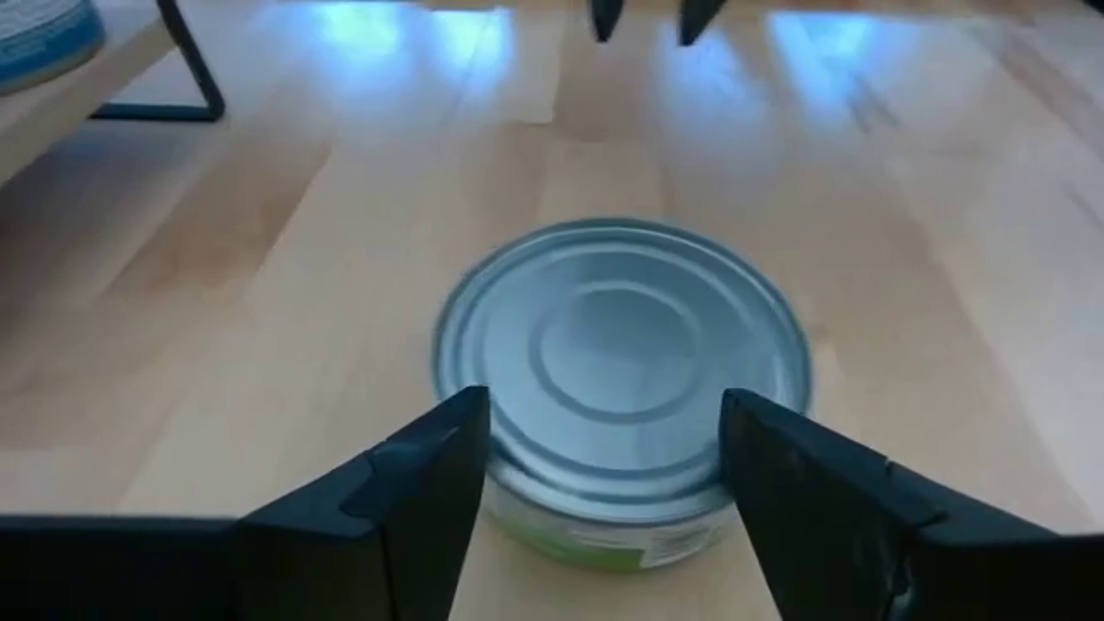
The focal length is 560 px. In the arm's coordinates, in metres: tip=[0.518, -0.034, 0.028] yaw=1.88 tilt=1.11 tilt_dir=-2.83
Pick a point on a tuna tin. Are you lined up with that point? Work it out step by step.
Tuna tin: pixel (611, 319)
Going straight down, the gripper lands at: (607, 430)
Gap right in the image ≈ 0.003 m
Gap up in the image ≈ 0.028 m
Image right, in the arm's axes = (cos(yaw), sin(yaw)) = (cos(1.88), sin(1.88)) = (-0.304, 0.953)
Image up, in the arm's axes = (-sin(yaw), cos(yaw)) = (-0.953, -0.304)
Move = gap right · image right + gap up · image up = 0.003 · (-0.304, 0.953) + 0.028 · (-0.953, -0.304) = (-0.028, -0.006) m
Target = tip + move = (0.518, -0.034) + (-0.028, -0.006) = (0.490, -0.040) m
Distance to move = √((-0.028)² + (-0.006)²) = 0.029 m
Lined up (within 0.02 m)? 0.029 ≥ 0.02, so no
